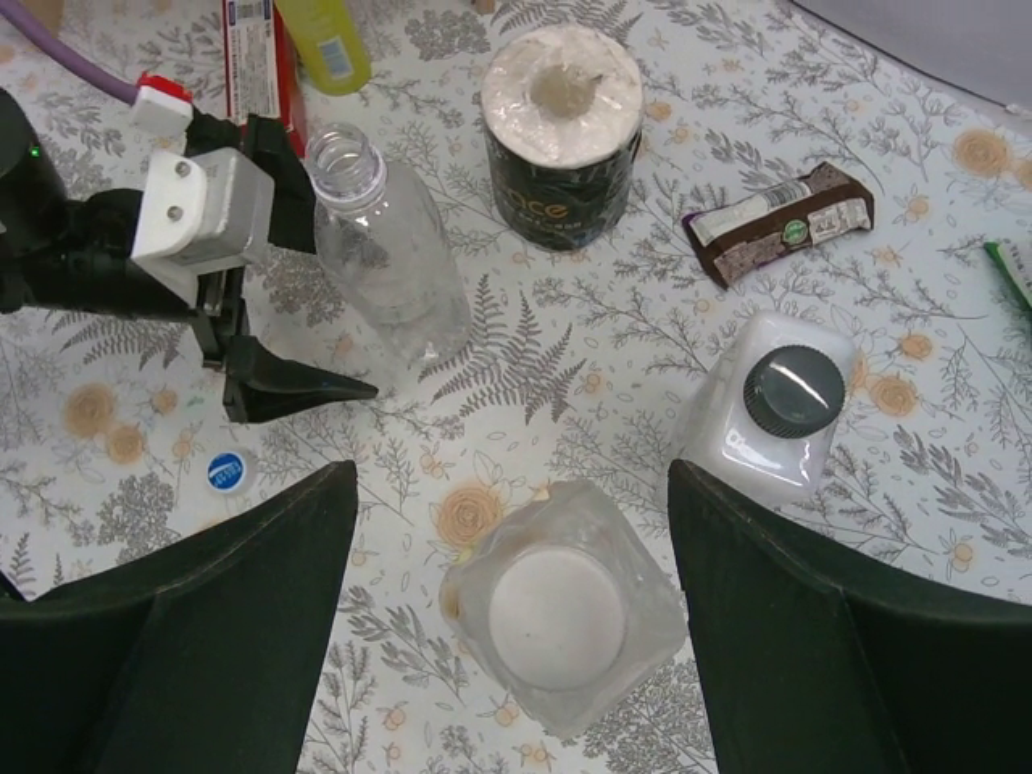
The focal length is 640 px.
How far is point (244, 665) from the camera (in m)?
0.09
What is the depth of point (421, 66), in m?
0.51
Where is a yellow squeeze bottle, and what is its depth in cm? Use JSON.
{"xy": [324, 33], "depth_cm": 45.3}
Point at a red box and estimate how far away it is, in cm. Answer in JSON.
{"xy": [263, 87], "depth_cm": 46.8}
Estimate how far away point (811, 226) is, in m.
0.43
